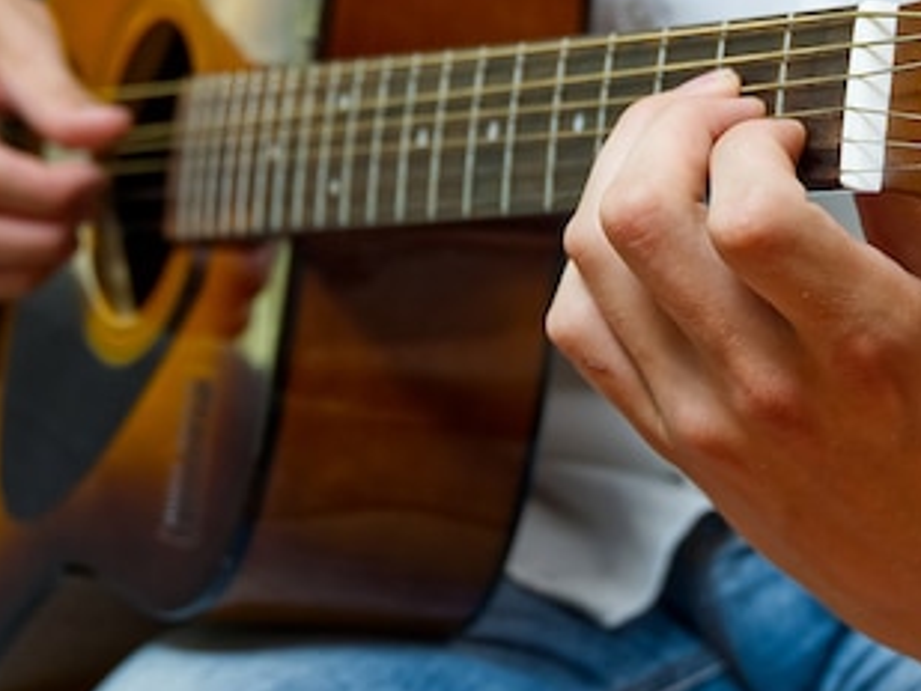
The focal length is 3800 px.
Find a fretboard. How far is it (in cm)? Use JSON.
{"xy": [472, 123], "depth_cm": 104.6}
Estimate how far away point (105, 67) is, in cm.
126.1
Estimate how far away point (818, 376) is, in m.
0.876
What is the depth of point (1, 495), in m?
1.260
